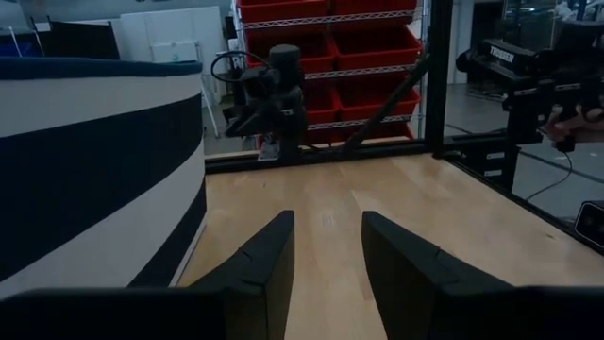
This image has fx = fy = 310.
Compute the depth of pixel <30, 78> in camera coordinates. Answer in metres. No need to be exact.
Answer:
0.15
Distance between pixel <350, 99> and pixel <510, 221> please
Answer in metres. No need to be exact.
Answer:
1.65
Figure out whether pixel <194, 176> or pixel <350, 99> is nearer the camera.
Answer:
pixel <194, 176>
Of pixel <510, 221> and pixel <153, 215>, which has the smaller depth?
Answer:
pixel <153, 215>
